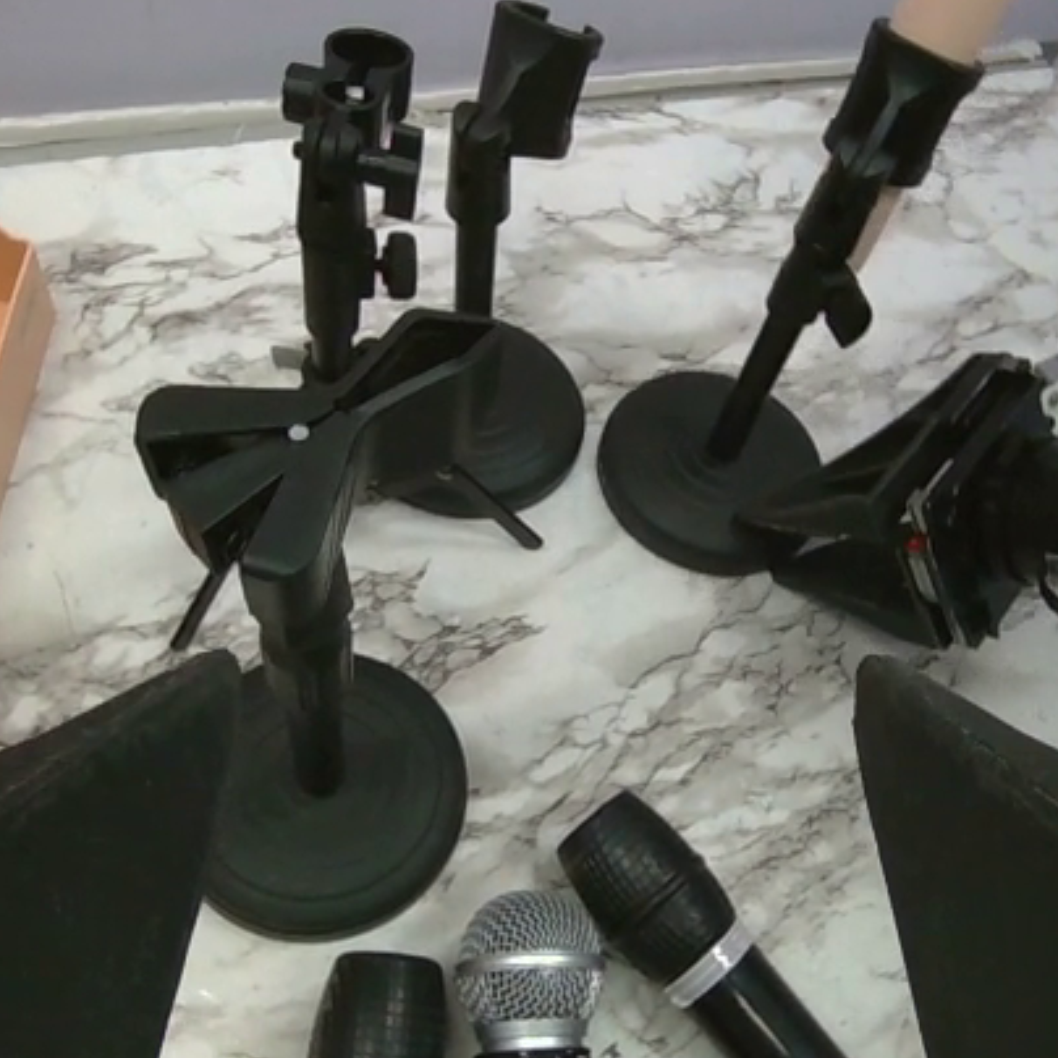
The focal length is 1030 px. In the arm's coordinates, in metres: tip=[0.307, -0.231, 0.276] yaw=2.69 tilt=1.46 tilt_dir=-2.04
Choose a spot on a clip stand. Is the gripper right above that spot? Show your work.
Clip stand: at (697, 443)
Where the gripper would land: (435, 980)
Error right in the image ≈ 0.104 m
Error up in the image ≈ 0.245 m
Image right, in the arm's axes = (cos(yaw), sin(yaw)) = (cos(2.69), sin(2.69)) = (-0.900, 0.436)
Image up, in the arm's axes = (-sin(yaw), cos(yaw)) = (-0.436, -0.900)
Move = error right × image right + error up × image up = 0.104 × (-0.900, 0.436) + 0.245 × (-0.436, -0.900) = (-0.200, -0.175) m
New position = tip + move = (0.307, -0.231) + (-0.200, -0.175) = (0.107, -0.406) m
Length of the move = √((-0.200)² + (-0.175)²) = 0.266 m
Lined up (within 0.02 m)? 0.266 ≥ 0.02, so no
